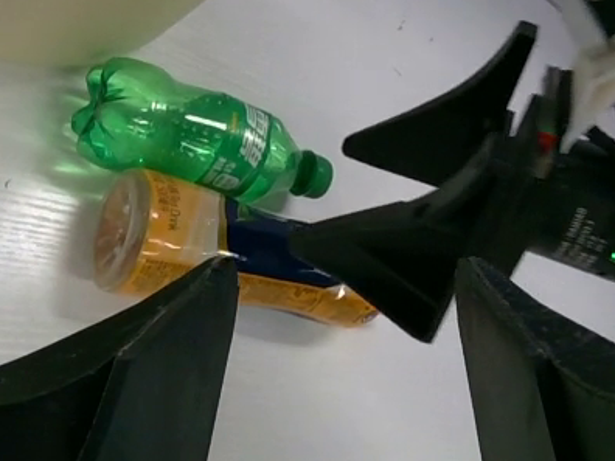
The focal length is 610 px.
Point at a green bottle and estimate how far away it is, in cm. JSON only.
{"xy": [143, 120], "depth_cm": 31.3}
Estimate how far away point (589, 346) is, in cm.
8.8
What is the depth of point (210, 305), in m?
0.126
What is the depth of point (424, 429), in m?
0.459
